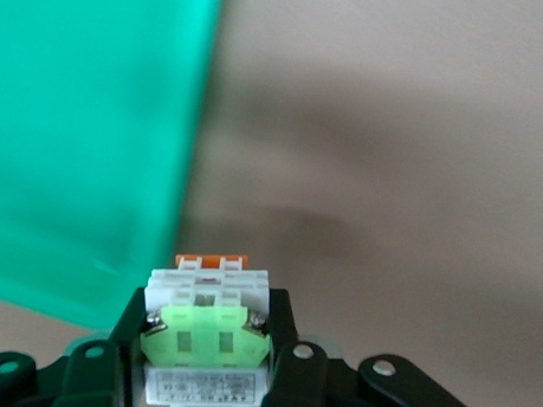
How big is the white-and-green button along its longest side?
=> 0.037 m.
